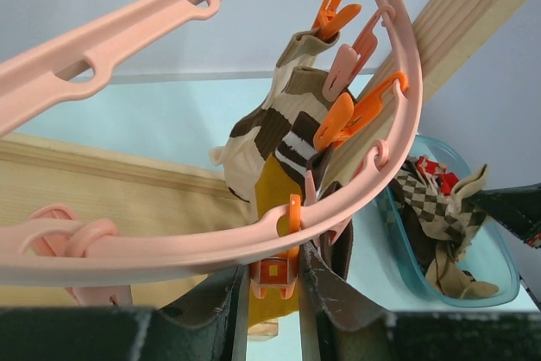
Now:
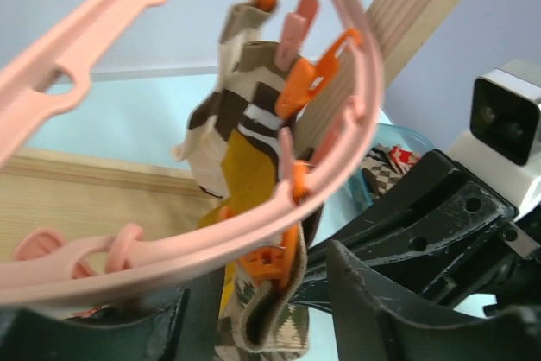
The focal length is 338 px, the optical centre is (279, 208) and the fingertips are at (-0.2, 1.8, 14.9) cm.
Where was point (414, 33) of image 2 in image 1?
[462, 46]
